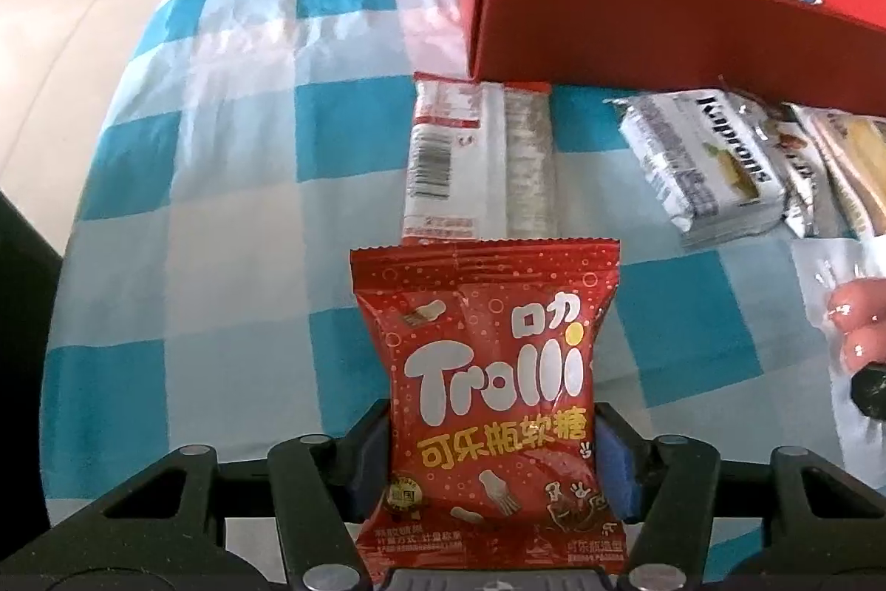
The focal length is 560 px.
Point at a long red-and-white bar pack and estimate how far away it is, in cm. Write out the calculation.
Pixel: (477, 158)
Edge pixels: (408, 159), (555, 159)
Size in pixels = 555 − 408 = 147 px
Physical size ≈ 6.0 cm
Depth = focal length × physical size ÷ size in pixels = 560 × 6.0 ÷ 147 = 22.9 cm
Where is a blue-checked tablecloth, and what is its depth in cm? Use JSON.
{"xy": [219, 203], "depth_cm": 19.9}
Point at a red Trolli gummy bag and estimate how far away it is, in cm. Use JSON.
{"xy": [492, 380], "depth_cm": 14.4}
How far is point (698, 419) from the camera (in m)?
0.190
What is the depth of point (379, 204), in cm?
20.8
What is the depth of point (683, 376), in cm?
19.6
